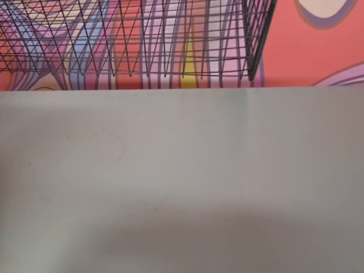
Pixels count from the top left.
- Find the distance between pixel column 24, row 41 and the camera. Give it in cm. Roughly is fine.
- around 38 cm
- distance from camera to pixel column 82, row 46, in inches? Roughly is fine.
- around 15 in
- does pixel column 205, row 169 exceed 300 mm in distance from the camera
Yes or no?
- no
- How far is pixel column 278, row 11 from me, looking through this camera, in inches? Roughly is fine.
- around 14 in
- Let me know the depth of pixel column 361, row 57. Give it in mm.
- around 388 mm
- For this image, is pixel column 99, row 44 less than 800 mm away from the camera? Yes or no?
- yes
